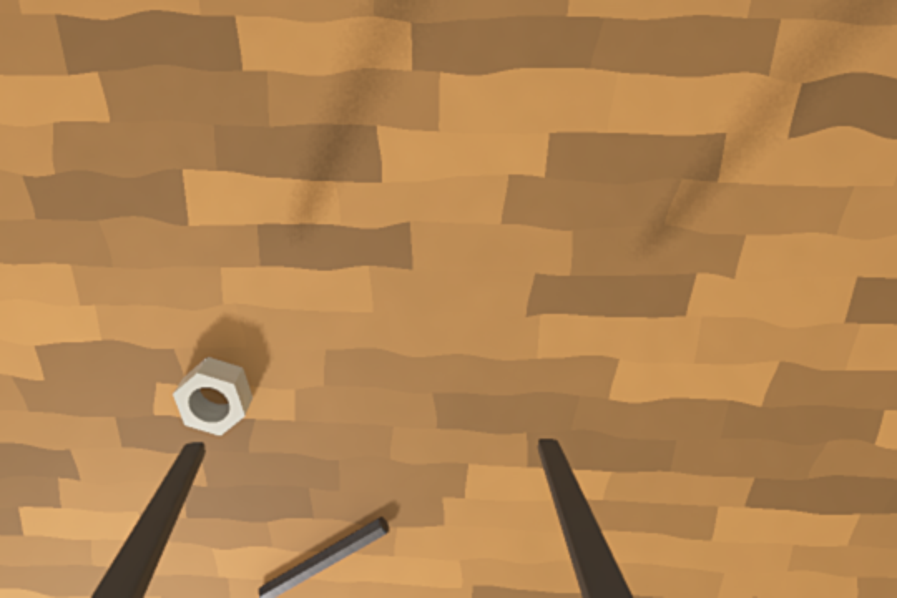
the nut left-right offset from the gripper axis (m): 0.051 to the left
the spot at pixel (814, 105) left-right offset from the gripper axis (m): 0.110 to the right
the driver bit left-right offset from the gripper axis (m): 0.017 to the left
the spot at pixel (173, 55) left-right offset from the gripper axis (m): 0.050 to the left
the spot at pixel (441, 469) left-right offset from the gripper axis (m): 0.021 to the right
